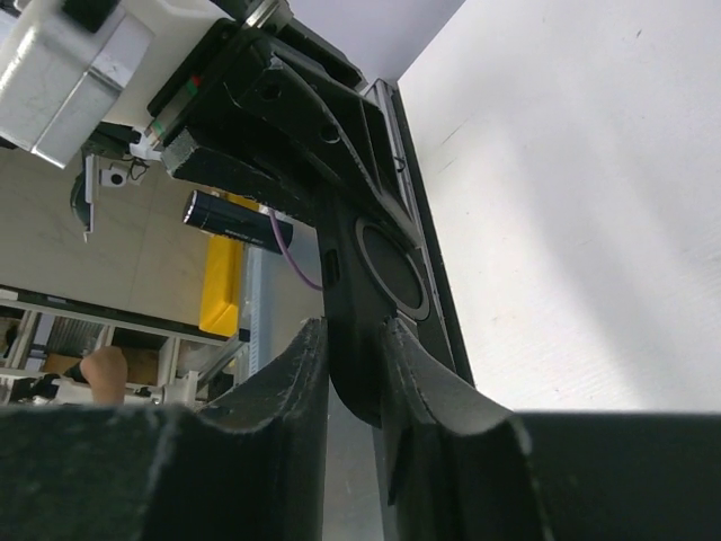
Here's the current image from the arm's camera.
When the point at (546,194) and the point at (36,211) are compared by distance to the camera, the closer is the point at (546,194).
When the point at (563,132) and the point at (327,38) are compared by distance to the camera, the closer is the point at (563,132).
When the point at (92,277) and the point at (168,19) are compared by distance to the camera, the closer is the point at (168,19).
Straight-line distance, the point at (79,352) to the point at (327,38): 247.6 cm.
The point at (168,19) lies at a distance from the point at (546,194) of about 36.7 cm.
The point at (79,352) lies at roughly 245.4 cm from the camera.
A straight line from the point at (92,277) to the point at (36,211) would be 45.7 cm long.
